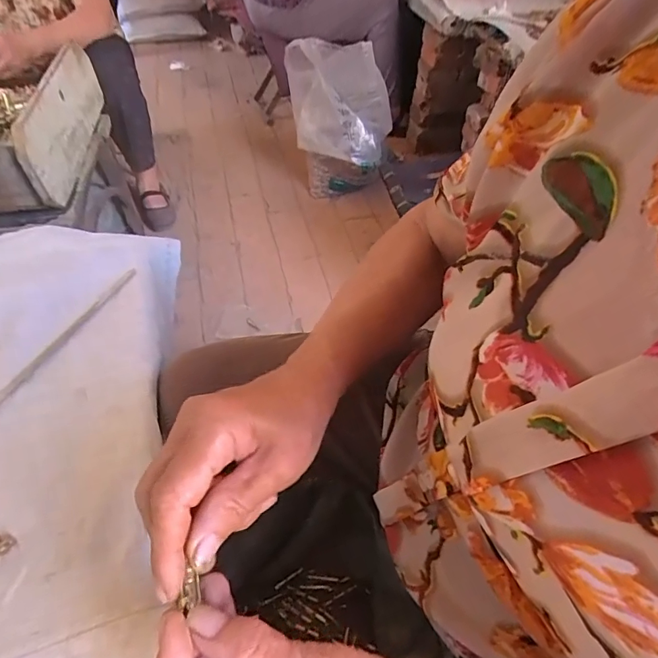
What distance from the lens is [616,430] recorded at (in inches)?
6.78

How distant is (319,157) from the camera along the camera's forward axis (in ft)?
4.949

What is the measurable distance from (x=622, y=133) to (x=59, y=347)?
1.491ft

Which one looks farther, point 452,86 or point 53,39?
point 452,86

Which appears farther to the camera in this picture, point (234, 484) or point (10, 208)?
point (10, 208)

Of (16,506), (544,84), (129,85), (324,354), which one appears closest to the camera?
(544,84)

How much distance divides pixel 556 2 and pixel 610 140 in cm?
165.2

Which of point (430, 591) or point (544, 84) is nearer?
point (544, 84)

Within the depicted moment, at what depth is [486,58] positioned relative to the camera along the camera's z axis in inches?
50.21

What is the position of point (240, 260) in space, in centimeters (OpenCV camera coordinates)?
(-26.8, -20.8, 137.7)

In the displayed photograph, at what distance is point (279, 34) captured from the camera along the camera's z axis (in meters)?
1.621

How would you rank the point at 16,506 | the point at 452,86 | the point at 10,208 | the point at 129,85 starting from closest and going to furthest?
the point at 16,506 → the point at 10,208 → the point at 129,85 → the point at 452,86

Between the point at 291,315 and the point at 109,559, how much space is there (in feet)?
3.040

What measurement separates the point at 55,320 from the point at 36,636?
27.3 cm

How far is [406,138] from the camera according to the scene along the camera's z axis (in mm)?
1777

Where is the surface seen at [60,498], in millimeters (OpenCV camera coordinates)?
(-201, 127, 339)

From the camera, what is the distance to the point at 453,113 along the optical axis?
1.537 meters

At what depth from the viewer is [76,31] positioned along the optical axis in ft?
3.766

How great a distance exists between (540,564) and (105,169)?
1.246 metres

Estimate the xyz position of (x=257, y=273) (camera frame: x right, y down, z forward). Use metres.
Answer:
(-0.209, -0.163, 1.322)

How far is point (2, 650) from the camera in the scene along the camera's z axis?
280mm

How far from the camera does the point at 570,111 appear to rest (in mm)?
222

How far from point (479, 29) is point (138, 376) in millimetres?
1454
